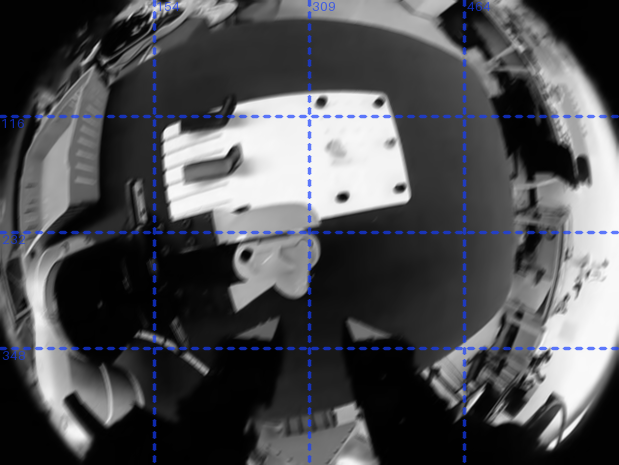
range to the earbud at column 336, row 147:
19 cm
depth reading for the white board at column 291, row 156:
21 cm
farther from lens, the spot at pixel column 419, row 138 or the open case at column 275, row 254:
The spot at pixel column 419, row 138
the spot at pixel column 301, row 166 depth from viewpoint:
22 cm
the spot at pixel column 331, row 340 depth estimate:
27 cm
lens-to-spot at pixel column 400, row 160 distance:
24 cm
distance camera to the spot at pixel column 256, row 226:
10 cm
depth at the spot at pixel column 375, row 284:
26 cm
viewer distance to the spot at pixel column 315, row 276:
25 cm
